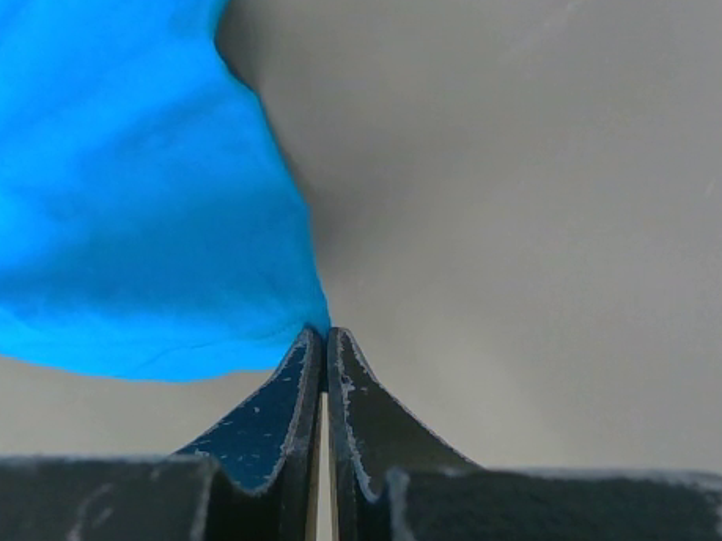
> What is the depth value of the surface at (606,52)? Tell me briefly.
Estimated at 0.165 m.
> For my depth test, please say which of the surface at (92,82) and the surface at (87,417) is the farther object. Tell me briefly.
Farther: the surface at (87,417)
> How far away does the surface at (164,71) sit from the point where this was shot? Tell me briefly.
0.171 m, roughly.
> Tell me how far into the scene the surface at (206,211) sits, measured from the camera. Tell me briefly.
The camera is 0.184 m from the surface at (206,211).
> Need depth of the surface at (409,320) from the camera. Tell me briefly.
Estimated at 0.201 m.
